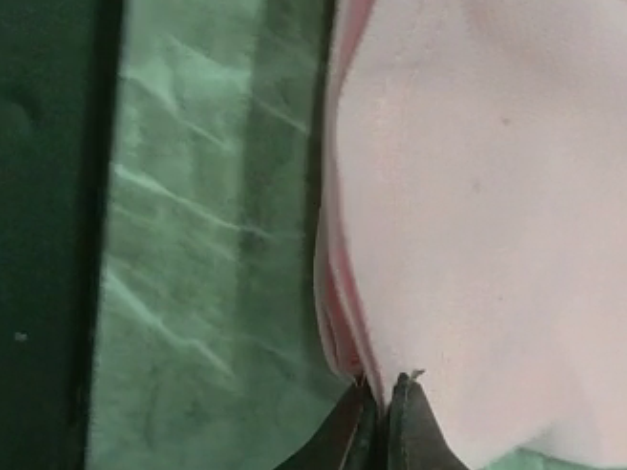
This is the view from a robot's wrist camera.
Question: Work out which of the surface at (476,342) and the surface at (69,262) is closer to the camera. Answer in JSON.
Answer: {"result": "surface at (69,262)"}

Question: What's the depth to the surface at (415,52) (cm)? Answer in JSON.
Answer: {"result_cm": 16.1}

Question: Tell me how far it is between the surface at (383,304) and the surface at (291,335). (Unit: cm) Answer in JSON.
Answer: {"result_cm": 2.1}

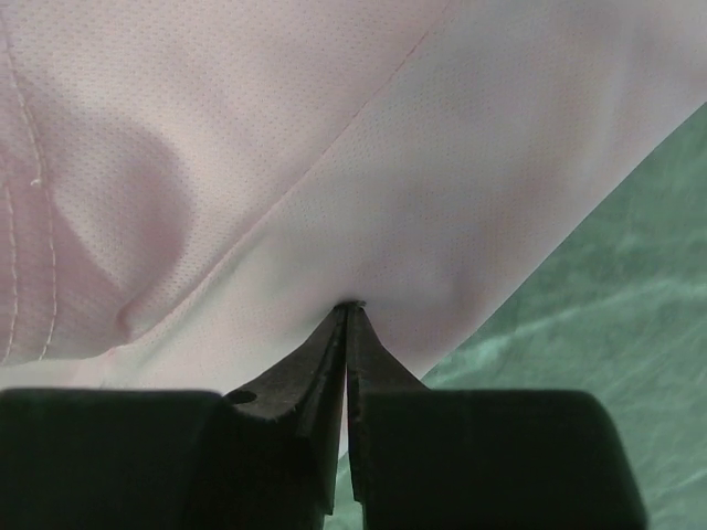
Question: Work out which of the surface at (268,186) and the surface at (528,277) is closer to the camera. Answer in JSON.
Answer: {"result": "surface at (268,186)"}

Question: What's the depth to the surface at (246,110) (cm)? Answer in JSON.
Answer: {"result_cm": 10.8}

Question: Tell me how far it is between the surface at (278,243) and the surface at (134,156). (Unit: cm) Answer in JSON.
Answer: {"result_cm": 4.4}

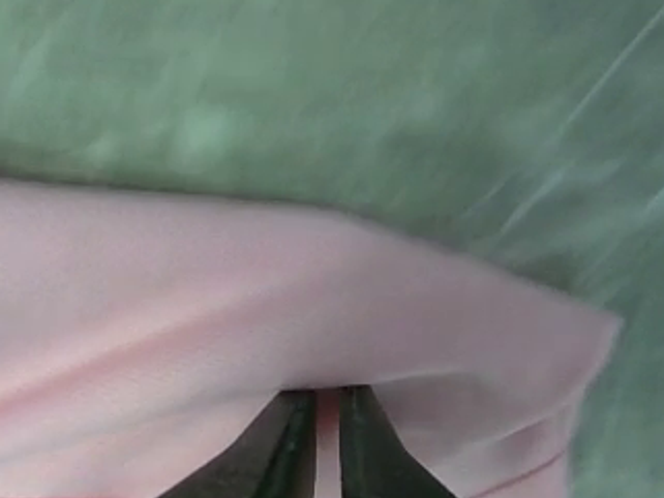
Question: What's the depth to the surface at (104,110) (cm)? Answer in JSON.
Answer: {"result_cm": 12.6}

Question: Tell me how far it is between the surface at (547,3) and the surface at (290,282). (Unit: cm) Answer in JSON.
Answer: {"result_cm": 6.2}

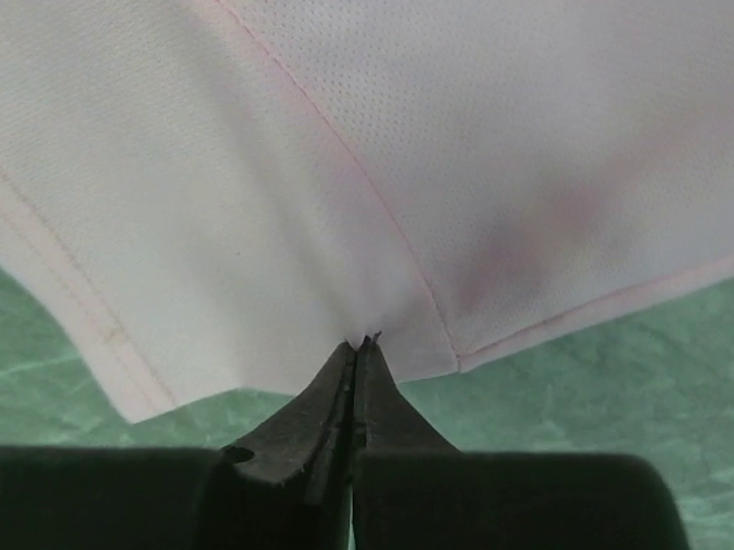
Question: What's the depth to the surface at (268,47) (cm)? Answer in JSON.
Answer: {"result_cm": 11.5}

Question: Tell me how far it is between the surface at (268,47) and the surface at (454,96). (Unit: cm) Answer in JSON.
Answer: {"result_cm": 4.2}

